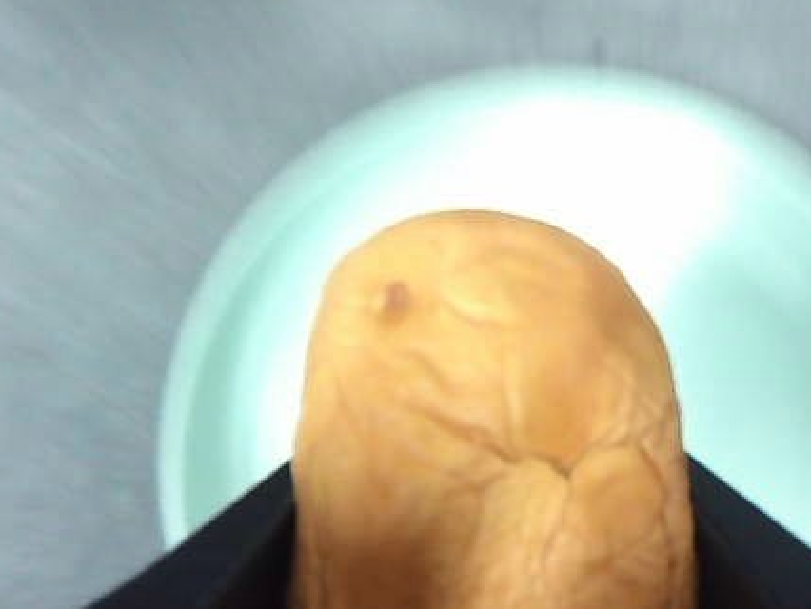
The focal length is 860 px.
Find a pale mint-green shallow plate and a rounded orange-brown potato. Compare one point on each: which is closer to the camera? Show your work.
Pale mint-green shallow plate: pixel (794, 316), depth ≈ 23.9 cm
Rounded orange-brown potato: pixel (494, 573), depth ≈ 8.7 cm
Compare the depths: 8.7 < 23.9
Closer: rounded orange-brown potato
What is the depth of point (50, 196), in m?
0.281
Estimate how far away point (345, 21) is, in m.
0.287
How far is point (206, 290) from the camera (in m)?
0.268
